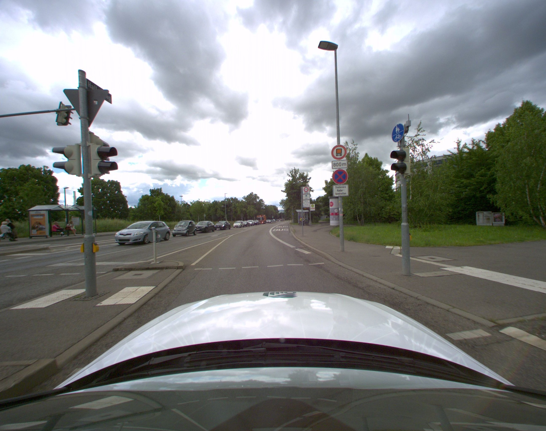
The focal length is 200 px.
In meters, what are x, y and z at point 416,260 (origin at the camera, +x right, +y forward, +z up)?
(4.61, 6.75, -1.52)

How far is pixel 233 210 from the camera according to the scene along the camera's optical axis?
2117 inches

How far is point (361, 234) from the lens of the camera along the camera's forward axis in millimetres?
12344

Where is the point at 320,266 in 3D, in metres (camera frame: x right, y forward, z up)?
(1.36, 6.42, -1.62)

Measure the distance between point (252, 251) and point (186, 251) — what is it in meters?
3.28

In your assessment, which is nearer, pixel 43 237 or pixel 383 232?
pixel 383 232

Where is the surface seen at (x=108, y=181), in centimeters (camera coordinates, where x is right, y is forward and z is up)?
(-3030, 3678, 578)

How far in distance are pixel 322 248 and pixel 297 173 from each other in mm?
35290

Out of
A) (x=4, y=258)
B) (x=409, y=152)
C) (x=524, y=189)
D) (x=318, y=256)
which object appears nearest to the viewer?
(x=409, y=152)

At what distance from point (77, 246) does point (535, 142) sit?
1172 inches

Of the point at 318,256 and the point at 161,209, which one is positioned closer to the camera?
the point at 318,256

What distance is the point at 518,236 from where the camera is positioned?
416 inches

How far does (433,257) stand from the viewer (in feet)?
23.5

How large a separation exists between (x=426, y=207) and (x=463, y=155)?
13.7m

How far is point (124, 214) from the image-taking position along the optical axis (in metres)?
37.5

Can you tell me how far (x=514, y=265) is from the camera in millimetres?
5794

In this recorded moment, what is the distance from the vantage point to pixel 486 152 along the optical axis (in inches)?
842

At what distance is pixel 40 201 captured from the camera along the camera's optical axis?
25.3 metres

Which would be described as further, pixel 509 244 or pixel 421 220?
pixel 421 220

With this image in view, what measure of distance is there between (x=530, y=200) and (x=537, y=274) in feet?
46.1

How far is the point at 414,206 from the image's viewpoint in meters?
14.9

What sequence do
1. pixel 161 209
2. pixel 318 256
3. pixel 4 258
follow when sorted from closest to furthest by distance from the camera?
1. pixel 318 256
2. pixel 4 258
3. pixel 161 209

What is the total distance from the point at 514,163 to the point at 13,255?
94.8 ft
